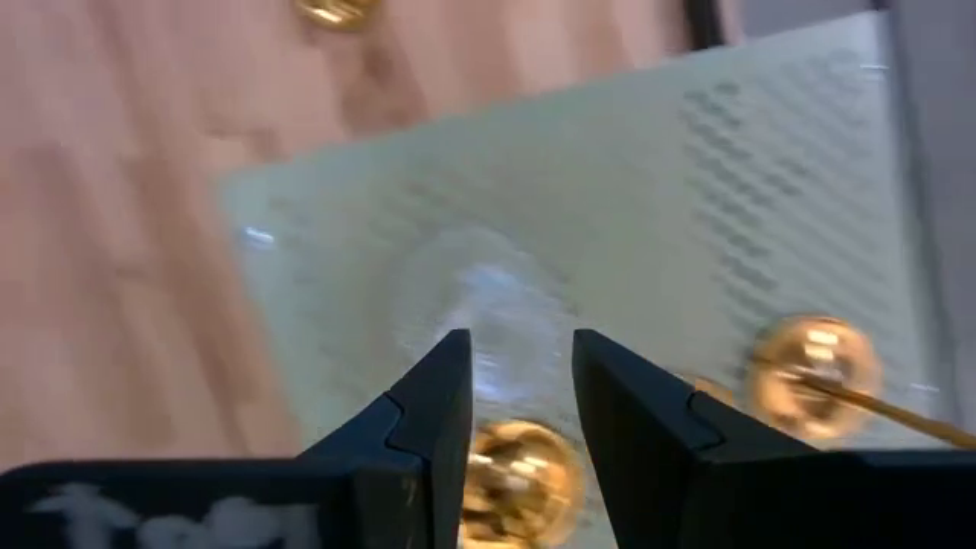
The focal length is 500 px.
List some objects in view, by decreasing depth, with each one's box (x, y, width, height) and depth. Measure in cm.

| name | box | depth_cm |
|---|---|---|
| round gold metal object | [749, 316, 132, 125] | 24.9 |
| translucent plastic board | [223, 14, 716, 427] | 23.6 |
| round gold metal object | [461, 421, 123, 128] | 23.1 |

